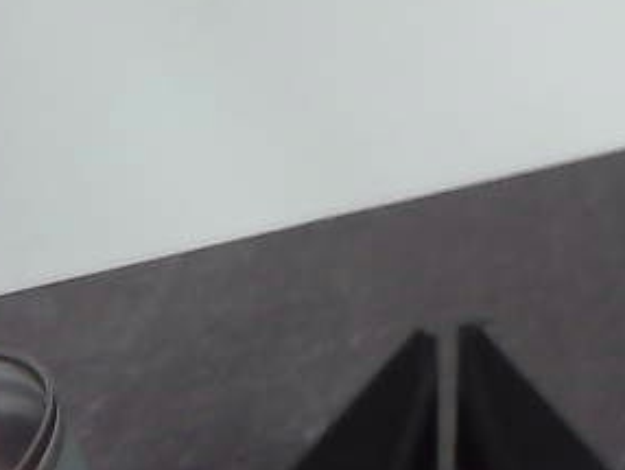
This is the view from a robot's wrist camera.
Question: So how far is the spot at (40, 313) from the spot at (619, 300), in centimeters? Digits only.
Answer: 46.3

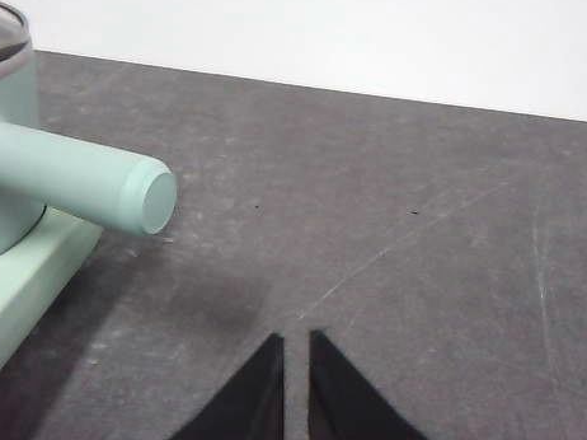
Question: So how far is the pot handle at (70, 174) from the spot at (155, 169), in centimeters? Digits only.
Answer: 3.2

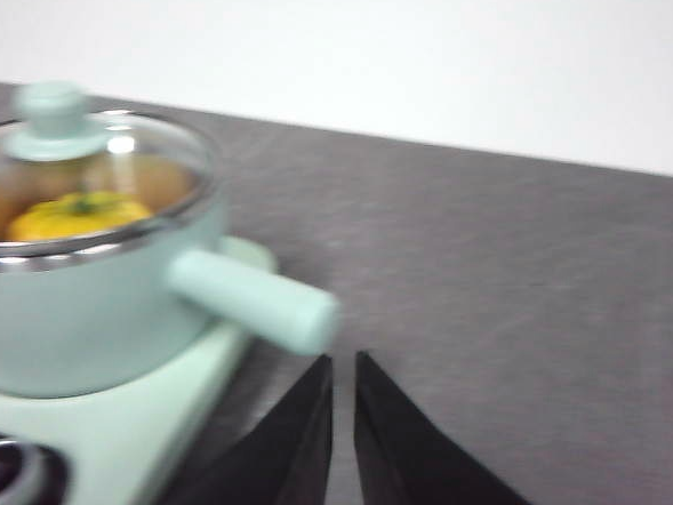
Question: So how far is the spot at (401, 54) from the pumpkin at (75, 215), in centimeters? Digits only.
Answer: 48.6

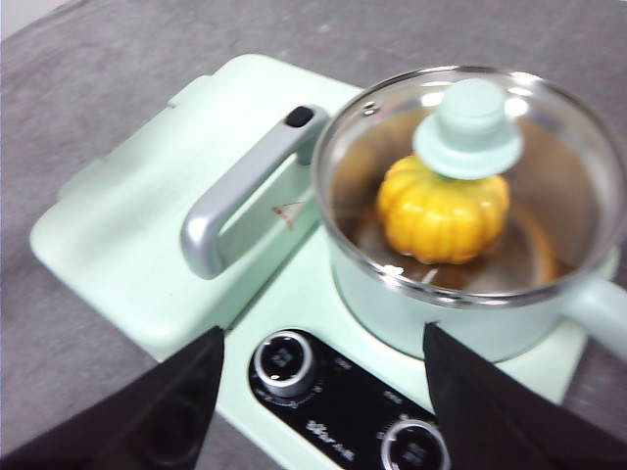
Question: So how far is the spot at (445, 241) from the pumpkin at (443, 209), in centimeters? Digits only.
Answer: 2.0

